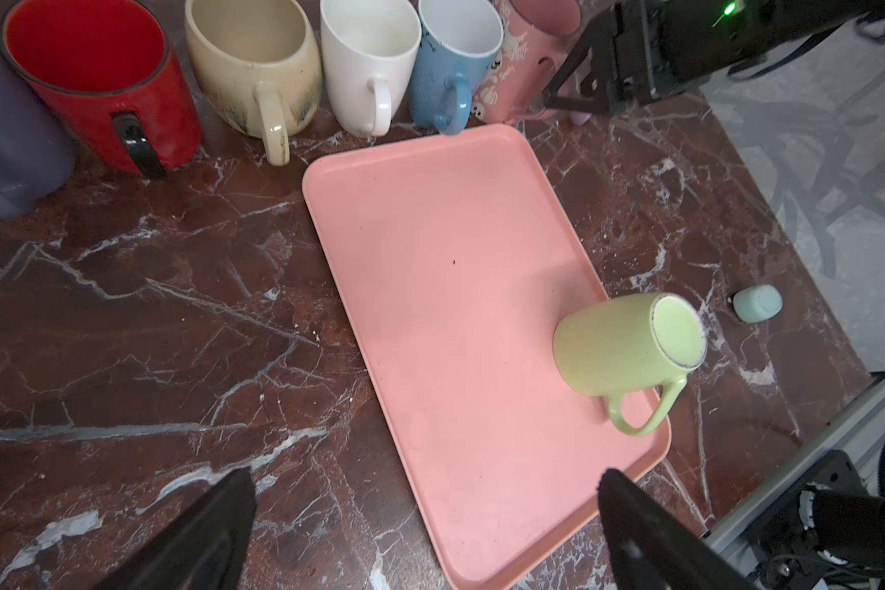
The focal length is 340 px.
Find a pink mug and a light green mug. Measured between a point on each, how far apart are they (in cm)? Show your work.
Pink mug: pixel (530, 43), depth ≈ 32.2 cm
Light green mug: pixel (626, 346), depth ≈ 27.9 cm
Difference in the image plane ≈ 26.8 cm
Depth difference = 32.2 − 27.9 = 4.3 cm
Straight-line distance = √(difference in the image plane² + depth difference²) = √(26.8² + 4.3²) = 27.1 cm
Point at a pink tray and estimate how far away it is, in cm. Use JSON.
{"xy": [446, 307], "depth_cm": 33.2}
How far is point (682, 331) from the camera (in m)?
0.271
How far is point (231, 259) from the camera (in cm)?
29.2
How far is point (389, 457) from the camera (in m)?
0.283
